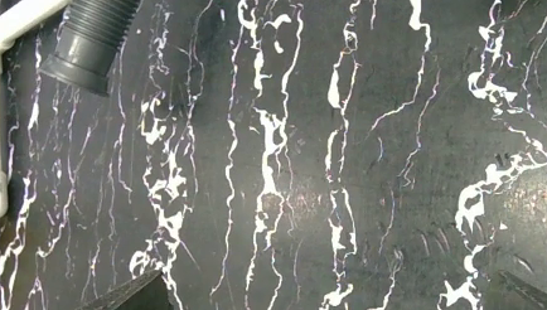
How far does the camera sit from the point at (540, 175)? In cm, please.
28.6 cm

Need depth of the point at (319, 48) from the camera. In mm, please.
394 mm

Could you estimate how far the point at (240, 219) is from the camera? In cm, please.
41.1 cm

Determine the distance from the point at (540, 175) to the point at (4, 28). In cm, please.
57.0 cm

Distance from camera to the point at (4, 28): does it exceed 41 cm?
Yes

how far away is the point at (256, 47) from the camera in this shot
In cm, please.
43.2 cm

